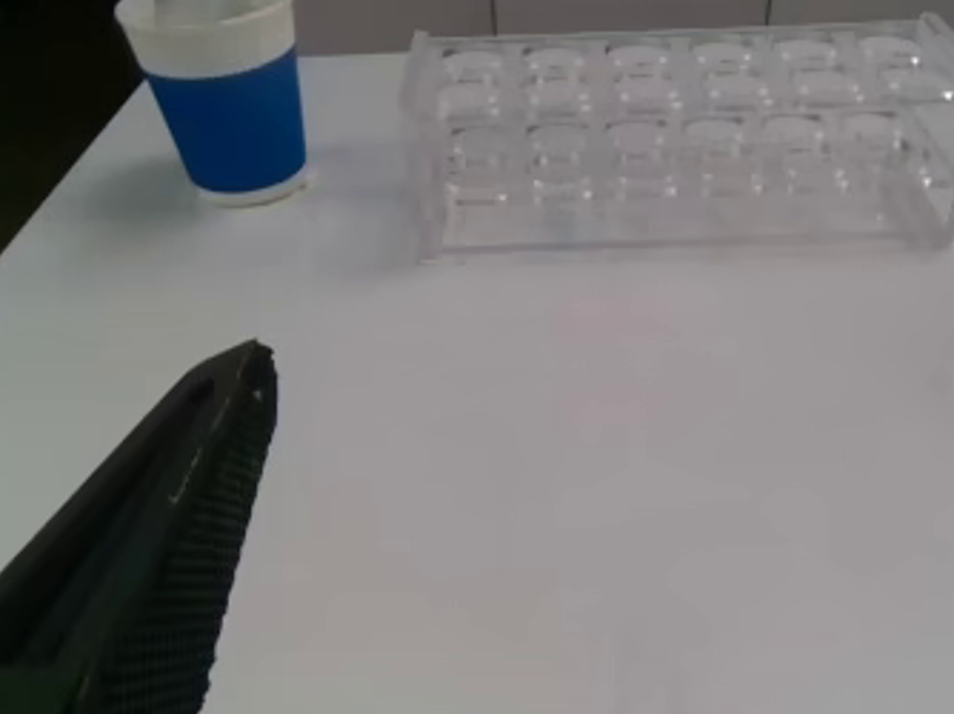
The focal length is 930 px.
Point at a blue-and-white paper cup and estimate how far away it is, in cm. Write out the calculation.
Position in the image: (218, 67)
Endpoints: (156, 98), (299, 87)
Apparent size = √((299 − 156)² + (98 − 87)²) = 143 px
Actual size ≈ 6.4 cm
Depth = focal length × actual size / apparent size = 930 × 6.4 / 143 = 41.6 cm
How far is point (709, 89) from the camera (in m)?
0.381
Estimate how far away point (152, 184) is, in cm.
47.6
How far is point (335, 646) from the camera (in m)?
0.265
